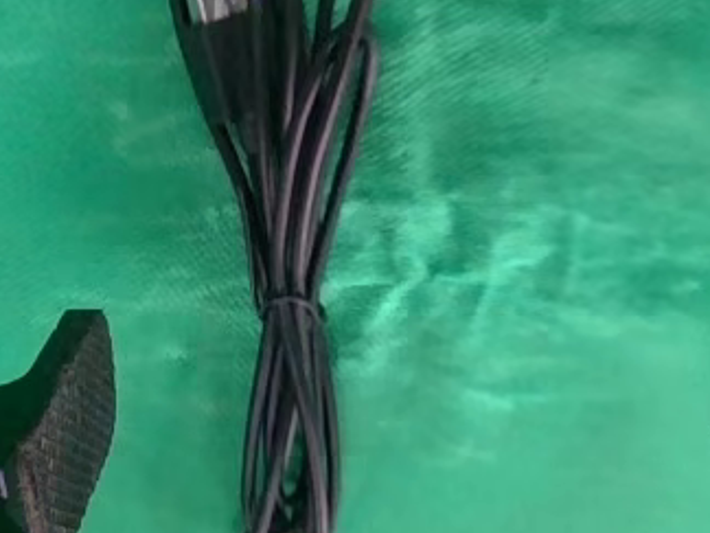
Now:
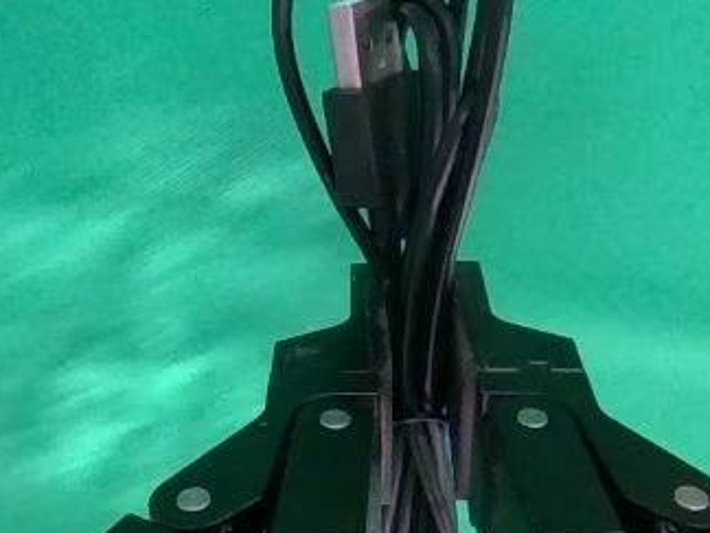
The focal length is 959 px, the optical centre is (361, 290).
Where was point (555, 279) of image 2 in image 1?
out of view
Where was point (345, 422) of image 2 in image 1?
on the gripper
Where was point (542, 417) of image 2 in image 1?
on the gripper
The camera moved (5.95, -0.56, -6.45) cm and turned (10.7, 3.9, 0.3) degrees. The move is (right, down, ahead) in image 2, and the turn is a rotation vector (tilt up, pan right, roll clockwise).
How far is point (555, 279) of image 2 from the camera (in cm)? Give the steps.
Match in image 1: out of view, so can't triangulate
Depth ≈ 26.5 cm
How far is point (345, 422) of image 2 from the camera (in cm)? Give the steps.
Match in image 1: it moves with the camera, so can't triangulate
Depth ≈ 11.5 cm
